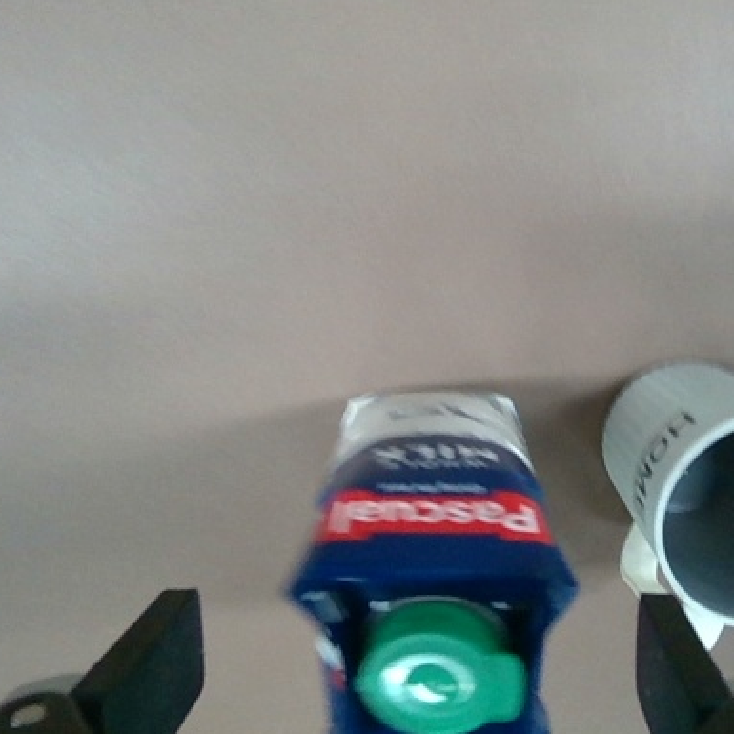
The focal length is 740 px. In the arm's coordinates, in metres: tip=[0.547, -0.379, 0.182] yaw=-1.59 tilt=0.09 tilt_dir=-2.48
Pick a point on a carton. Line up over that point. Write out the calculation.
Carton: pixel (431, 626)
Where the gripper would land: (419, 636)
Error right in the image ≈ 0.003 m
Error up in the image ≈ 0.006 m
Image right, in the arm's axes = (cos(yaw), sin(yaw)) = (cos(-1.59), sin(-1.59)) = (-0.019, -1.000)
Image up, in the arm's axes = (-sin(yaw), cos(yaw)) = (1.000, -0.019)
Move = error right × image right + error up × image up = 0.003 × (-0.019, -1.000) + 0.006 × (1.000, -0.019) = (0.006, -0.003) m
Goal = tip + move = (0.547, -0.379) + (0.006, -0.003) = (0.553, -0.382) m
Length of the move = √(0.006² + (-0.003)²) = 0.007 m
Lined up before the move (within 0.02 m)? 0.007 < 0.02, so yes
